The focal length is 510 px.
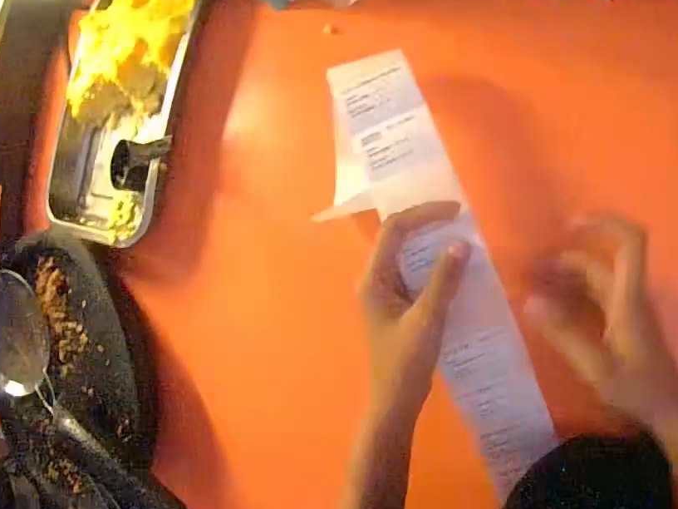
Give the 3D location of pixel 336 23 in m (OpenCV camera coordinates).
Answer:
(-0.012, -0.216, 0.451)

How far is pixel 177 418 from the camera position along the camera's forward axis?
0.52 meters

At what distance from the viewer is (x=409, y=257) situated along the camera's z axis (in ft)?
1.16

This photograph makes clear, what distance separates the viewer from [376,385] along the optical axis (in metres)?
0.33

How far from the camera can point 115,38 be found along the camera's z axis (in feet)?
1.68

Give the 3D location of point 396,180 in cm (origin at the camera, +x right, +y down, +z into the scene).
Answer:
(4.1, -5.4, 36.8)

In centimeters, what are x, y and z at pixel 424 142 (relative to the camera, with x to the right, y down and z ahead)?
(6.1, -8.2, 36.4)

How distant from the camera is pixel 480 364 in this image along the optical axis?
343mm

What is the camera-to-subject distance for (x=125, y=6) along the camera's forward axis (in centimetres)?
52.5

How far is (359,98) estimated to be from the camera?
381mm

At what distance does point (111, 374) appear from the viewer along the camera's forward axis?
0.52 meters

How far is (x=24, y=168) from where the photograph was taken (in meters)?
0.60
